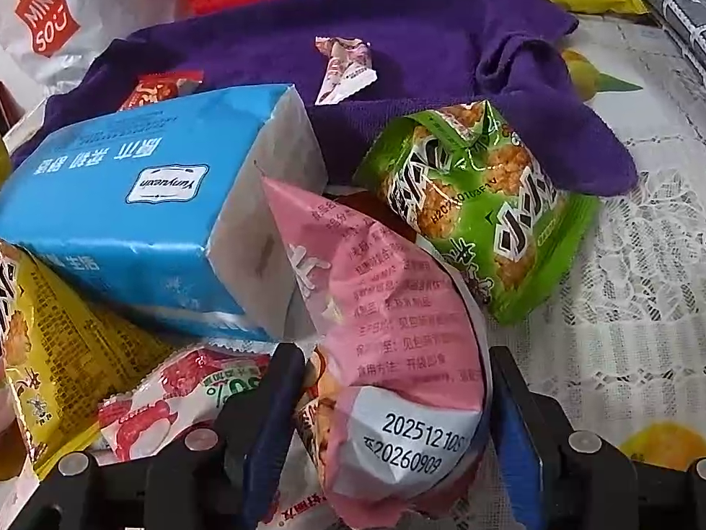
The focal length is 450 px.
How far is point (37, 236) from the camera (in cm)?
12.2
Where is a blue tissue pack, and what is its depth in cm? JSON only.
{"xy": [145, 206], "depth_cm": 11.8}
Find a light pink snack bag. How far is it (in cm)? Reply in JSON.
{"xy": [393, 414], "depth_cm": 8.4}
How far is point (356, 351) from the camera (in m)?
0.091
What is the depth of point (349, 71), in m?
0.208
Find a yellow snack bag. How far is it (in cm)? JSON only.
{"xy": [68, 352], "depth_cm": 11.3}
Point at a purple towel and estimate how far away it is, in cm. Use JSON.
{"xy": [465, 40], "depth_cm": 26.9}
